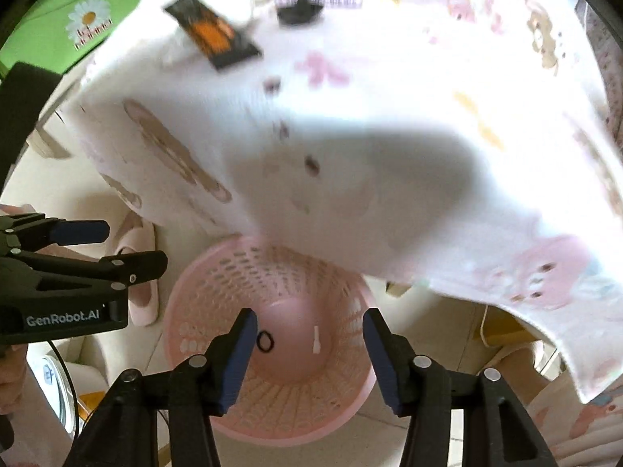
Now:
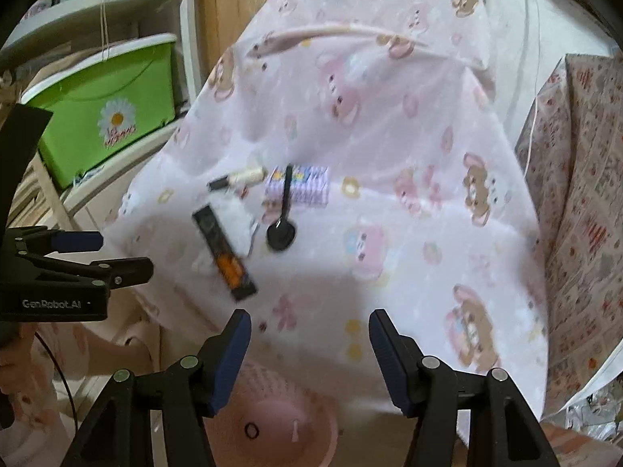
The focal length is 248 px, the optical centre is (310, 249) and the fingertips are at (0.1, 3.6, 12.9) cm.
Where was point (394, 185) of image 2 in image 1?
[446, 4]
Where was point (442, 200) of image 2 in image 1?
[506, 36]
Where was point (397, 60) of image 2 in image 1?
out of view
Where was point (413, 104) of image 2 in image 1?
out of view
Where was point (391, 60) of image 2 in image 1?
out of view
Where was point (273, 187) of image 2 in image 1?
out of view
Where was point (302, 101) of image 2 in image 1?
out of view
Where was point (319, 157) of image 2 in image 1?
out of view
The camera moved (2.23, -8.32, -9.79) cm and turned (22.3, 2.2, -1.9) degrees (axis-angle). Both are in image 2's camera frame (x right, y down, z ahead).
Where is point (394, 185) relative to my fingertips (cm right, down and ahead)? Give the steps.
Match in image 1: (446, 4)
Lens distortion: too large to triangulate
Estimated depth ≈ 29.2 cm
Right of the camera ≈ 10.5 cm
Down from the camera ≈ -8.1 cm
Offset = (right, down, depth) − fingertips = (10.5, -8.1, 29.2) − (0.1, 3.6, 12.9) = (10.4, -11.7, 16.3) cm
Between the fingers? no
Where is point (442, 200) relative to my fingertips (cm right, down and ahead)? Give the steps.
Match in image 1: (506, 36)
Lens distortion: too large to triangulate
Estimated depth ≈ 28.6 cm
Right of the camera ≈ 17.3 cm
Down from the camera ≈ -6.4 cm
Offset = (right, down, depth) − fingertips = (17.3, -6.4, 28.6) − (0.1, 3.6, 12.9) = (17.2, -10.0, 15.7) cm
Between the fingers? no
